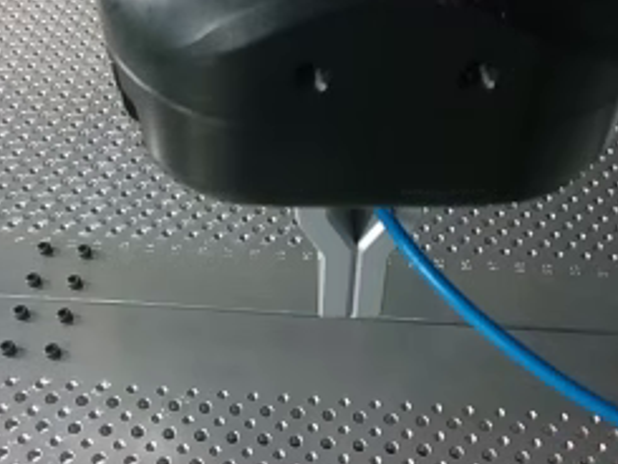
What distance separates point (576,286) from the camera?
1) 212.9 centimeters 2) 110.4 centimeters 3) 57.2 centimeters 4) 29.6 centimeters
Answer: 3)
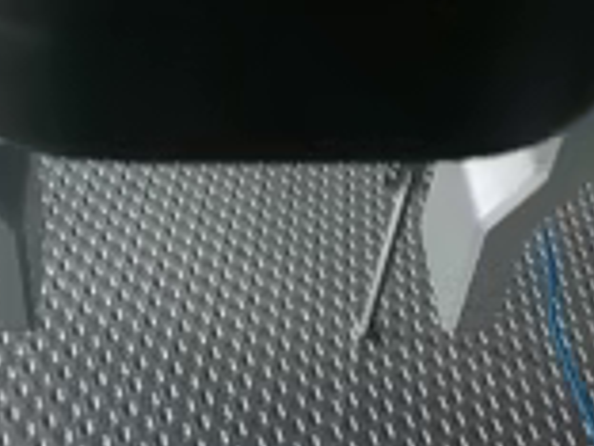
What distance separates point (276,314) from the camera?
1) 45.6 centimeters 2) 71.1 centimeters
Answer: 2)
